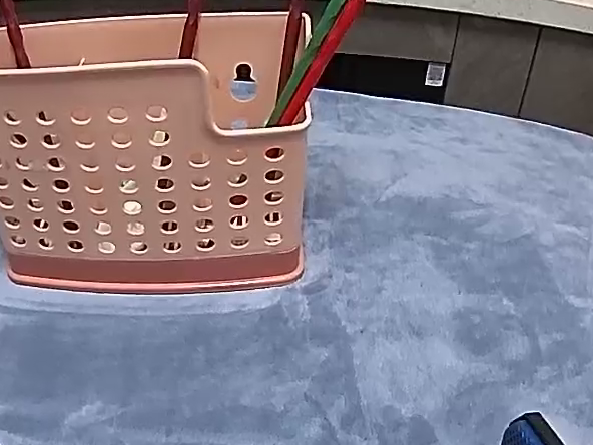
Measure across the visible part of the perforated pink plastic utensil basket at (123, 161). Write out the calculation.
True span ≈ 16.0 cm
Edges: (125, 16), (137, 290)
Span in pixels = √((137 - 125)² + (290 - 16)²) = 274 px
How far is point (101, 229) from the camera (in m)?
0.343
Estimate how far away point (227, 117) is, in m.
0.359
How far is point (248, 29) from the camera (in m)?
0.324
